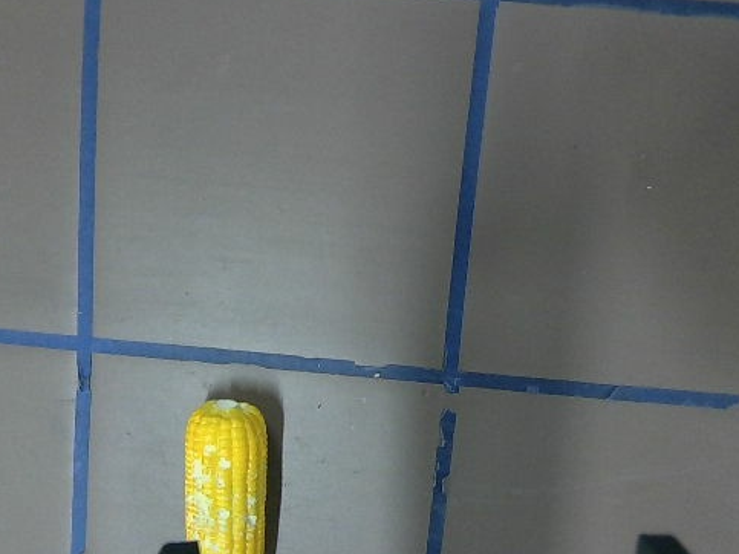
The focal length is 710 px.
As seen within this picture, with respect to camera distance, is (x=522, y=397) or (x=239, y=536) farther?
(x=522, y=397)

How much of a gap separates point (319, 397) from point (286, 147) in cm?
16.0

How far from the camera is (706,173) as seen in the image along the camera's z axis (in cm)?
43.9

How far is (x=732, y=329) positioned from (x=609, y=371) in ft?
0.261

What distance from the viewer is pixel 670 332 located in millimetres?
450

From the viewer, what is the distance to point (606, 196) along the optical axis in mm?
441

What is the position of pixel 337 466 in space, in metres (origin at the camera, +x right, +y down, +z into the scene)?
(-0.021, 0.125, 0.464)

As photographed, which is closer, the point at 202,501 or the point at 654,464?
the point at 202,501

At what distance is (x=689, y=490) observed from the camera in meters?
0.461

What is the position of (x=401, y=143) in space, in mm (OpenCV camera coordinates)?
(20, -82, 440)

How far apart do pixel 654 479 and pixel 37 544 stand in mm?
415

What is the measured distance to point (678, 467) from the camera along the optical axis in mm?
459

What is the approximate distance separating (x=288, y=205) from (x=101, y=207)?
4.67 inches

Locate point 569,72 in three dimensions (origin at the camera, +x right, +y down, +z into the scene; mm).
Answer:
(121, -123, 434)

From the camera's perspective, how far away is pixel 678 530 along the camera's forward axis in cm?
46.4

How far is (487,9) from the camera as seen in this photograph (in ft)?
1.414

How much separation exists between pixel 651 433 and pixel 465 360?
129 millimetres

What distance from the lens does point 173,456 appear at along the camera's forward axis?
1.529 ft

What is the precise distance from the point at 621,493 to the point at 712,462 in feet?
0.199

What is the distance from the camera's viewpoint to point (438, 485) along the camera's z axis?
1.523ft

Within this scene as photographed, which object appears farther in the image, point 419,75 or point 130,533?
point 130,533
